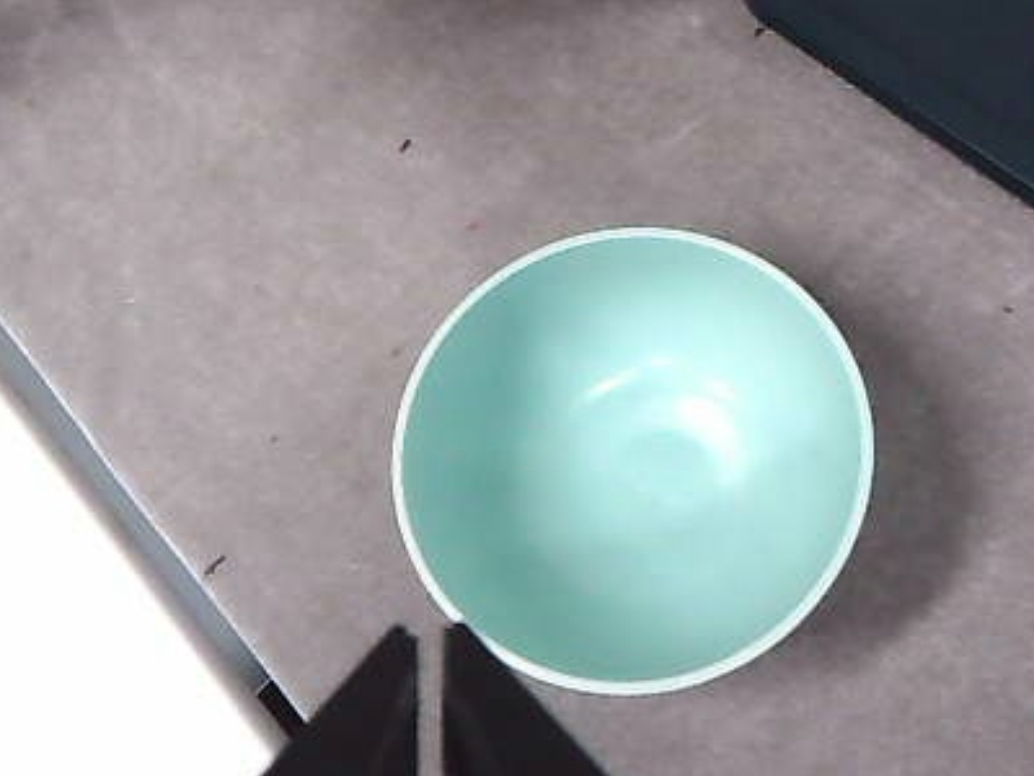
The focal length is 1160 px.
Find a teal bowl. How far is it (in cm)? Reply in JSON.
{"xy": [637, 433], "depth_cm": 34.5}
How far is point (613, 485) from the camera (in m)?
0.343
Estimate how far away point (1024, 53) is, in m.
0.341
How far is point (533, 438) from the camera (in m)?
0.346
